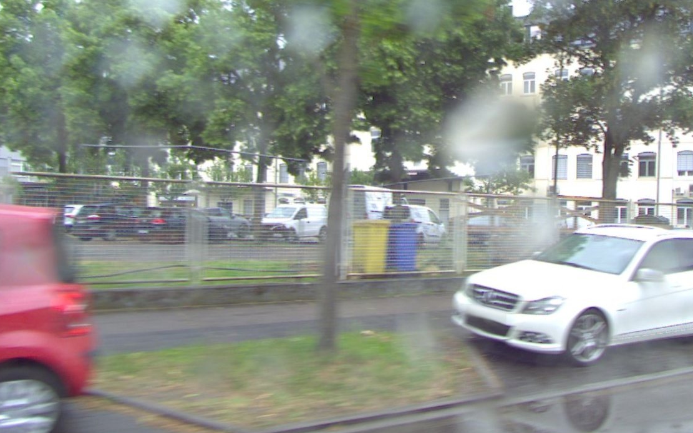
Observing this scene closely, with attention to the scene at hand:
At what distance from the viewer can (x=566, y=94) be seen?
1716cm

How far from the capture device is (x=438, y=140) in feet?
73.1

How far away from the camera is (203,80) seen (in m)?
21.9

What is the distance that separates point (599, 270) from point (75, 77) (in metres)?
23.0

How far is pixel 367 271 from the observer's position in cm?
1145

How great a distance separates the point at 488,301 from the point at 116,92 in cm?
2164

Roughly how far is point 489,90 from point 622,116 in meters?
4.20

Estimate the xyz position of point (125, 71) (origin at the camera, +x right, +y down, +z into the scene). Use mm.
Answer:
(-8088, -5135, 23144)

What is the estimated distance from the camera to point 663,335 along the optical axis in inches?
312

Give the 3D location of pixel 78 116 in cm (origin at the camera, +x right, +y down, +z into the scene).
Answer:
(-1023, -369, 2422)

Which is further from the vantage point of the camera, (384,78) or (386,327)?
(386,327)

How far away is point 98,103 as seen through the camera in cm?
2500

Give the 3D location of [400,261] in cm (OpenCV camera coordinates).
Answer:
(103, 81, 1155)

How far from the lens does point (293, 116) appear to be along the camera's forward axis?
20070 mm

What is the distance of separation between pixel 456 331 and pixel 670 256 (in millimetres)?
2740

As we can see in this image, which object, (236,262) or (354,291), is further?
(236,262)

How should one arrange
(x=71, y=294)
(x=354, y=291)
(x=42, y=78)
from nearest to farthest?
(x=71, y=294) → (x=354, y=291) → (x=42, y=78)

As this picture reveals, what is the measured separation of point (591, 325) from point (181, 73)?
59.3ft

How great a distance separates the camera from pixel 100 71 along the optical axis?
2664 centimetres

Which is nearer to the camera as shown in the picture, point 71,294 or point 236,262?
point 71,294

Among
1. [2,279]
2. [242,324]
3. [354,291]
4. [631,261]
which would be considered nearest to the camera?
[2,279]

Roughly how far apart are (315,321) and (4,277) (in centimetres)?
275

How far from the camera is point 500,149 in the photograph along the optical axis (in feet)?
66.9
